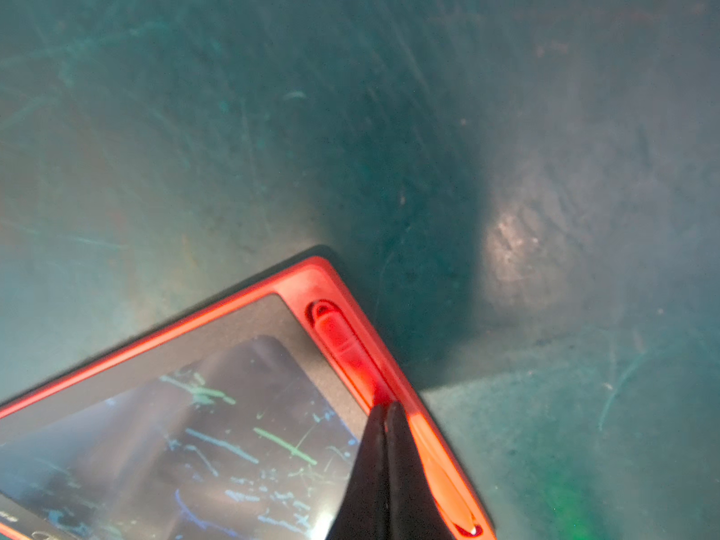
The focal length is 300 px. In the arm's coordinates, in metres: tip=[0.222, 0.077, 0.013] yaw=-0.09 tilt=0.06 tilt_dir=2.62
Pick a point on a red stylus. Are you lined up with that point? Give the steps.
Red stylus: at (344, 346)
Spot straight below the gripper: (383, 407)
Error right in the picture ~ -0.010 m
Error up in the picture ~ 0.026 m
Picture right, in the arm's axes = (cos(yaw), sin(yaw)) = (cos(-0.09), sin(-0.09)) = (0.996, -0.090)
Picture up, in the arm's axes = (-sin(yaw), cos(yaw)) = (0.090, 0.996)
Move = error right * picture right + error up * picture up = -0.010 * (0.996, -0.090) + 0.026 * (0.090, 0.996) = (-0.008, 0.027) m
New position = tip + move = (0.222, 0.077) + (-0.008, 0.027) = (0.214, 0.104) m
Distance to move = sqrt((-0.008)**2 + 0.027**2) = 0.028 m
Lined up (within 0.02 m)? 0.028 >= 0.02, so no
